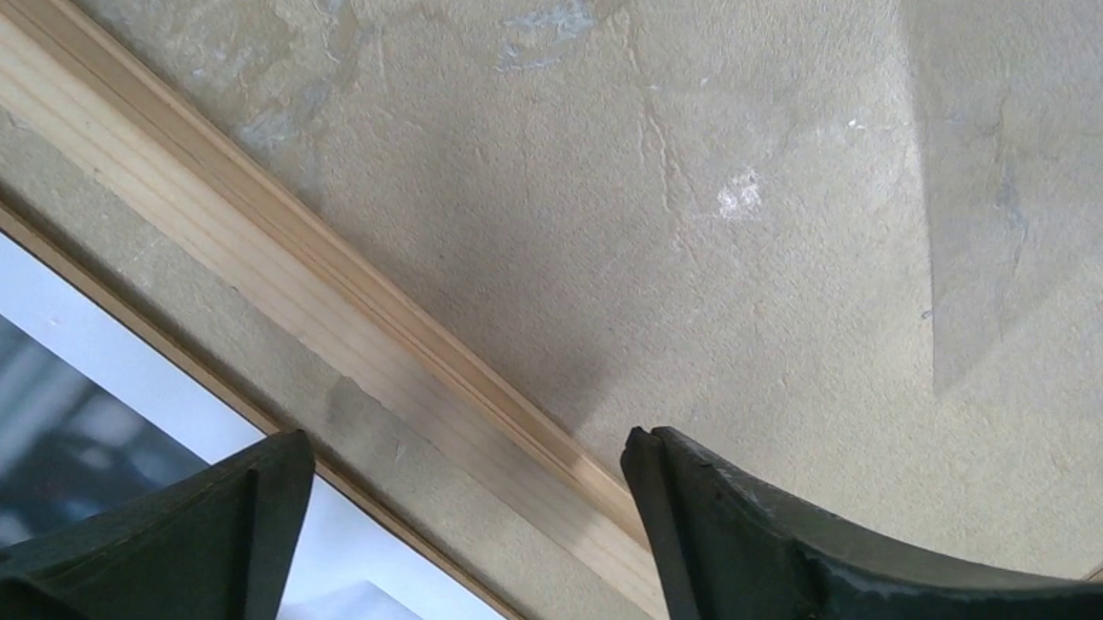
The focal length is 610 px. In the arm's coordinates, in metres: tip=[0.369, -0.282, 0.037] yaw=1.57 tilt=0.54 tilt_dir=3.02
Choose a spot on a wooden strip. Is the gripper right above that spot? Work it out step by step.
Wooden strip: at (22, 43)
Where the gripper would land: (474, 427)
Error right in the picture ≈ -0.092 m
Error up in the picture ≈ 0.088 m
Picture right, in the arm's axes = (cos(yaw), sin(yaw)) = (cos(1.57), sin(1.57)) = (0.001, 1.000)
Picture up, in the arm's axes = (-sin(yaw), cos(yaw)) = (-1.000, 0.001)
Move = error right × picture right + error up × picture up = -0.092 × (0.001, 1.000) + 0.088 × (-1.000, 0.001) = (-0.088, -0.092) m
New position = tip + move = (0.369, -0.282) + (-0.088, -0.092) = (0.281, -0.374) m
Length of the move = √((-0.088)² + (-0.092)²) = 0.127 m
Lined up (within 0.02 m)? 0.127 ≥ 0.02, so no
